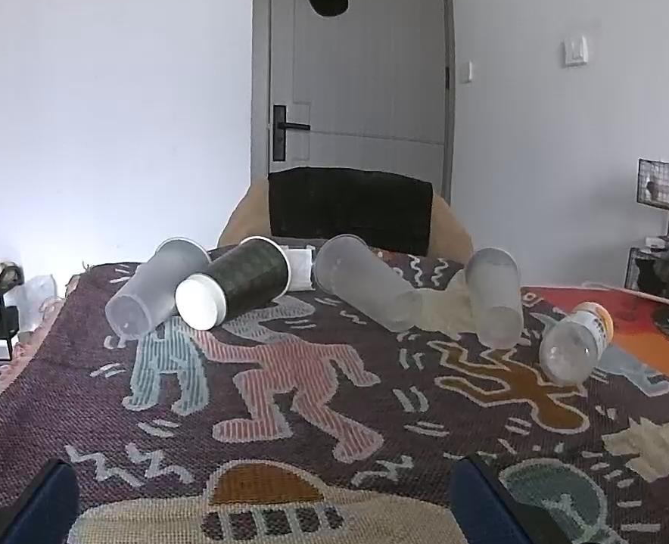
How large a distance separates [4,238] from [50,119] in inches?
22.30

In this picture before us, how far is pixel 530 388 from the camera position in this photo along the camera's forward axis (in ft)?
1.36

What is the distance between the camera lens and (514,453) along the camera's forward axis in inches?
12.19

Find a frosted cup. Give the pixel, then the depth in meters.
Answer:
(154, 295), 0.474 meters

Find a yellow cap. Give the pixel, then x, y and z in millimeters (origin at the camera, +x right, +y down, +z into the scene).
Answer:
(603,318), at (308, 42, 465)

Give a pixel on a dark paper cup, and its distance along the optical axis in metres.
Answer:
(237,291), 0.512 metres

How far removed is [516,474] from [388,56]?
194.2 cm

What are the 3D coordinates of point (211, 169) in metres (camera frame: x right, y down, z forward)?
(-0.492, -0.428, 1.842)

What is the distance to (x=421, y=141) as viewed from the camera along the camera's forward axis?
2033 mm

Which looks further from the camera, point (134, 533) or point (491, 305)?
point (491, 305)

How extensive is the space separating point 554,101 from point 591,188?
0.33 meters

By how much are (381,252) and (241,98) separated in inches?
51.60

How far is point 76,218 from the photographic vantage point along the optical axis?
1738mm

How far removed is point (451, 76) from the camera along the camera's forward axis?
197.8 centimetres

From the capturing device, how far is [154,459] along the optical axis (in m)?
0.27

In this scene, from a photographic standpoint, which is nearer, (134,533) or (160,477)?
(134,533)

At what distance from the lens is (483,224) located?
1.82 m

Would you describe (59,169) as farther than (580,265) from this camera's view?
Yes

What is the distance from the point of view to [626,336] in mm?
604

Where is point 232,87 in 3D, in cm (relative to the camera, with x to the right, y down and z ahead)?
(-38.9, -76.5, 177.6)
